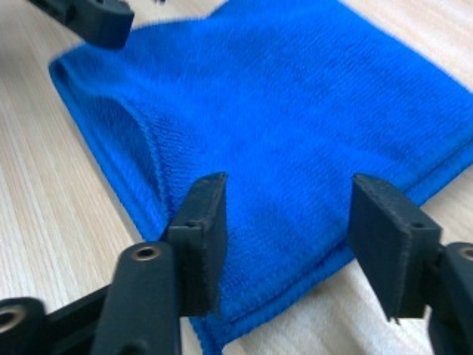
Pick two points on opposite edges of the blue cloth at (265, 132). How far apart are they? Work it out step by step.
Actual size ≈ 13.2 cm
Edges: (128, 210), (410, 50)
Apparent size = √((410 − 128)² + (210 − 50)²) = 324 px
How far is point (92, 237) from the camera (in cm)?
13.4
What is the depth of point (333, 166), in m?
0.117
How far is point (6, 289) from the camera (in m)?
0.124
